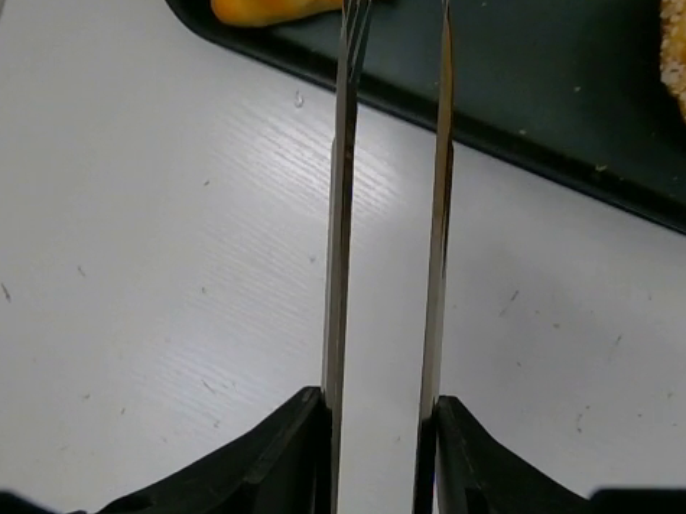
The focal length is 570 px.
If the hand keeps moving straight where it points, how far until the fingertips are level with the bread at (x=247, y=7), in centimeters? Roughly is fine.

I'd say 20 centimeters.

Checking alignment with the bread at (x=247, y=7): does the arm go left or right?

Left, as far as I can tell.

